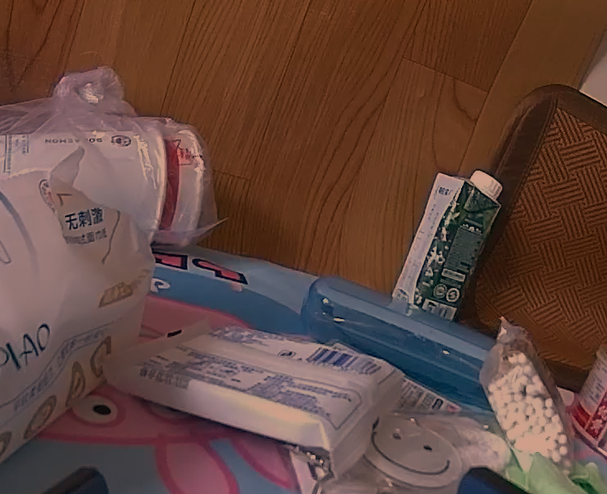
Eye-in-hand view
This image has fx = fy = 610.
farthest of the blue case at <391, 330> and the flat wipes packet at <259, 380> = blue case
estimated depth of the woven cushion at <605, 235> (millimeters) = 579
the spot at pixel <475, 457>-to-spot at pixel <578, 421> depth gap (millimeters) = 128
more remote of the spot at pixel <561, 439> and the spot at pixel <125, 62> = spot at pixel <125, 62>
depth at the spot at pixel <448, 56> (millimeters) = 525
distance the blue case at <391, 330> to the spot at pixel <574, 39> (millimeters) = 373
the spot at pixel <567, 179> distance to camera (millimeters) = 558
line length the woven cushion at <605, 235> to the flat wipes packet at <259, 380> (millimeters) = 478
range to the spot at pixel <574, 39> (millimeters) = 528
